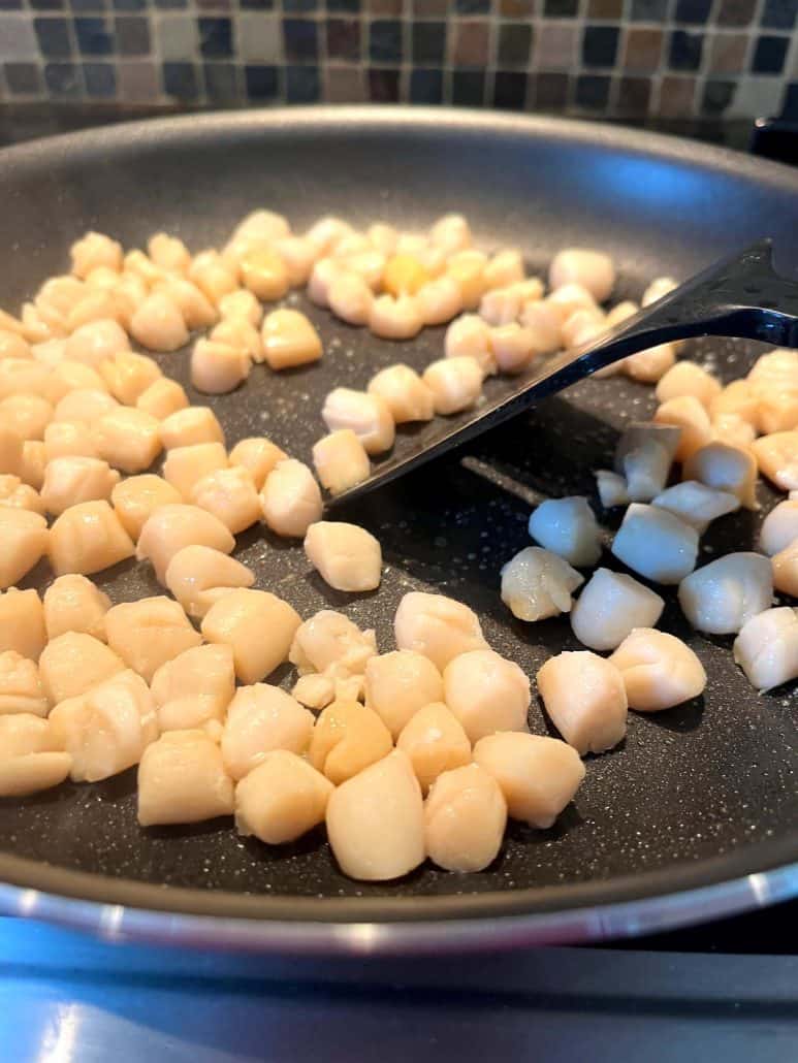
[request] What's the depth of the cooked scallop near (378, 820) in this frame (metres)? Round it. Just the number.
[reply] 0.26
[request] In this image, is the point at (188, 710) over 0.1 metres away from the camera? Write 1 for yes and 0 for no.
[reply] 1
[request] The point at (25, 742) to the point at (433, 747), how far (metres)? Round it. Just the number.
[reply] 0.07
